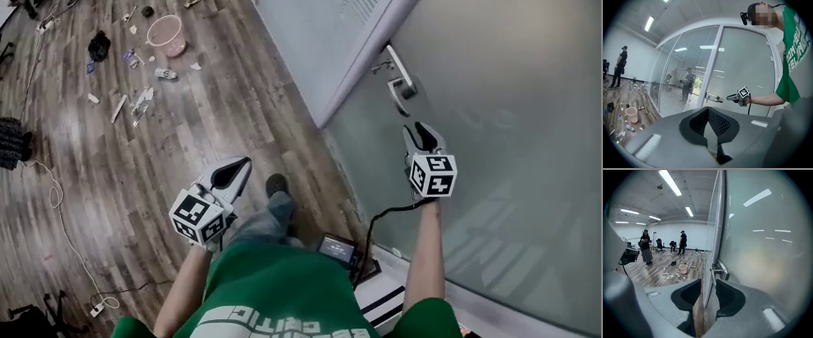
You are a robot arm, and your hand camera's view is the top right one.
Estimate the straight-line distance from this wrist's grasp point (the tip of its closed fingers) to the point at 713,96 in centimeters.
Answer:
46.6

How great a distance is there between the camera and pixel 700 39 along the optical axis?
0.71m

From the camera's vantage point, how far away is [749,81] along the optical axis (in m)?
0.46

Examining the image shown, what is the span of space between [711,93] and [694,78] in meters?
0.29

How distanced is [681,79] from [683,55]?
0.44 meters

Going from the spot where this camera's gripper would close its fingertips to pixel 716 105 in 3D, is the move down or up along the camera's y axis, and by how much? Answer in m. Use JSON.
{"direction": "down", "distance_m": 0.212}

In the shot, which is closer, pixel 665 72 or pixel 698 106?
pixel 698 106

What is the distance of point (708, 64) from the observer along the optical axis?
1.945 ft

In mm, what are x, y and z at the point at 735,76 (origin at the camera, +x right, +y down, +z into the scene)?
(311, -65, 513)

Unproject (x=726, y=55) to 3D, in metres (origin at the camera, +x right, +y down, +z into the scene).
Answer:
(0.234, -0.350, 0.571)

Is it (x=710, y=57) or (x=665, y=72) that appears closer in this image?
(x=710, y=57)

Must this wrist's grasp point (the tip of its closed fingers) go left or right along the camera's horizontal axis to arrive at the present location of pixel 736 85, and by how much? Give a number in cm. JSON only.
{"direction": "right", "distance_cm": 30.0}

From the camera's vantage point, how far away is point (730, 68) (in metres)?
0.54

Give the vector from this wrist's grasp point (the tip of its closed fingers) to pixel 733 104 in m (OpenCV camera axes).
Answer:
(0.268, 0.184, 0.377)

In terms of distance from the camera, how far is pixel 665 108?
2.672 feet

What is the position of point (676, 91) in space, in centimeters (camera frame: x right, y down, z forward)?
(-51.7, 14.9, 72.9)

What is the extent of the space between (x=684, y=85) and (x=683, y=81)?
6.5 cm

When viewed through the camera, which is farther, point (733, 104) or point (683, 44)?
point (683, 44)

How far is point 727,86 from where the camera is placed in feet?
1.74

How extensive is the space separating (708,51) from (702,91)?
54.9 cm

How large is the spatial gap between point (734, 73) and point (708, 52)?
450 millimetres

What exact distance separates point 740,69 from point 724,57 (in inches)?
9.97

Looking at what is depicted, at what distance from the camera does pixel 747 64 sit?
479 mm

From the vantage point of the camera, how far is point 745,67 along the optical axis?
0.48 m

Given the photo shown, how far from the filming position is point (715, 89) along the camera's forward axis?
0.57 m
